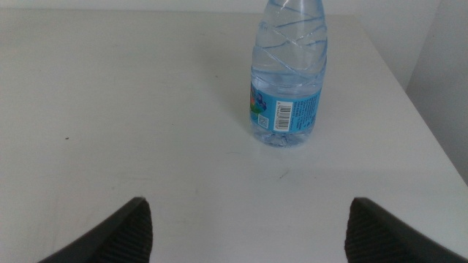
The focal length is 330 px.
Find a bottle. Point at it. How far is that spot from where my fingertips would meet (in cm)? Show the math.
Where the fingertips would meet: pixel (252, 218), depth ≈ 11.9 cm
Bottle: pixel (289, 48), depth ≈ 25.1 cm
Forward = object depth - fingertip depth = 25.1 - 11.9 = 13.2 cm
Right of the fingertips ≈ 3.6 cm
Down from the fingertips ≈ -9.4 cm
Straight-line distance = √(forward² + right² + down²) = √(13.2² + 3.6² + (-9.4)²) = 16.6 cm
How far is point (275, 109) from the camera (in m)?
0.282
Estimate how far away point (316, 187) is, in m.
0.282
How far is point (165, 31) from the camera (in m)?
0.514
